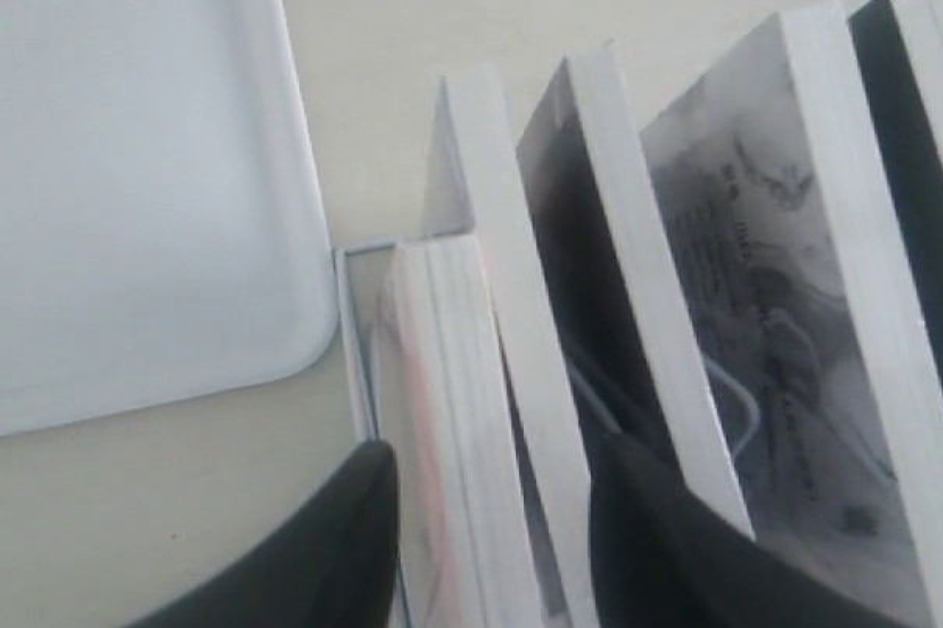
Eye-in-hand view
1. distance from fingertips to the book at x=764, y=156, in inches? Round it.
5 inches.
